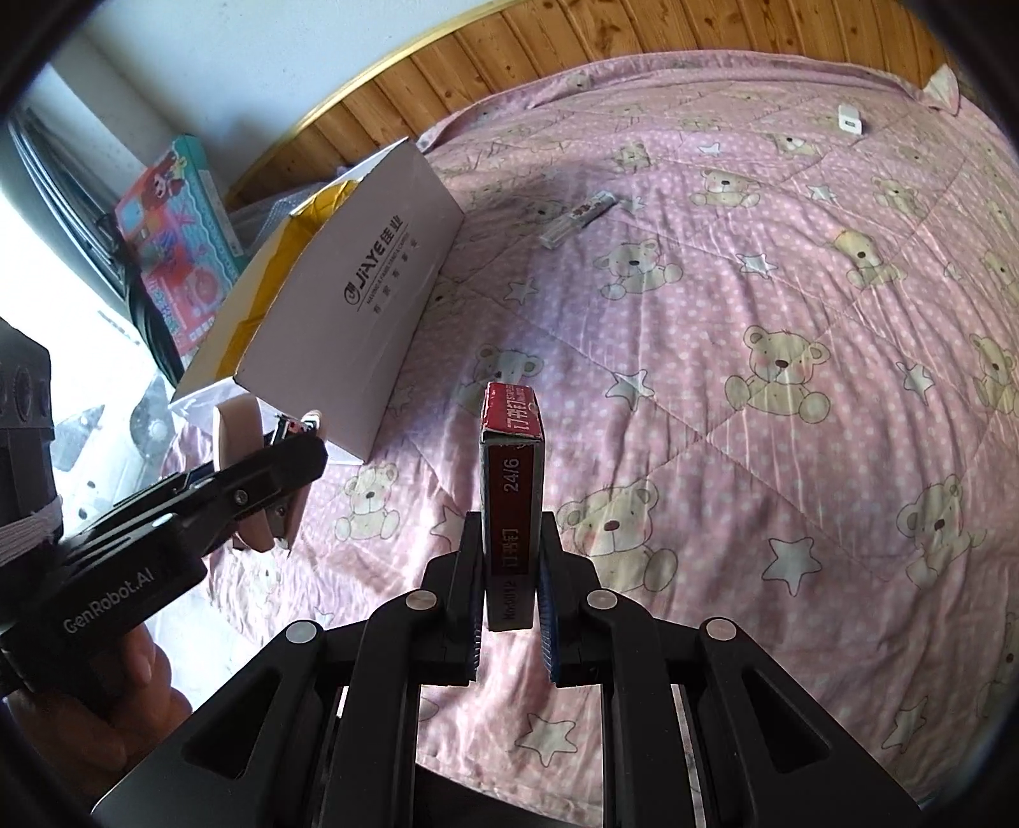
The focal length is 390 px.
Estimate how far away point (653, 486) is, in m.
0.18
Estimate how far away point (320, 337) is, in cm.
24.2
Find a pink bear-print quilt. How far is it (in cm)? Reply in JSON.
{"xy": [769, 360], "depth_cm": 17.8}
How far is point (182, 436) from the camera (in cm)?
48.5
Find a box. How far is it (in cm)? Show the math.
Pixel: (511, 418)
Edge pixels: (482, 506), (541, 506)
Span in pixels = 541 - 482 = 59 px
Physical span: about 1.4 cm
Distance = focal length * physical span / span in pixels = 390 * 1.4 / 59 = 9.3 cm
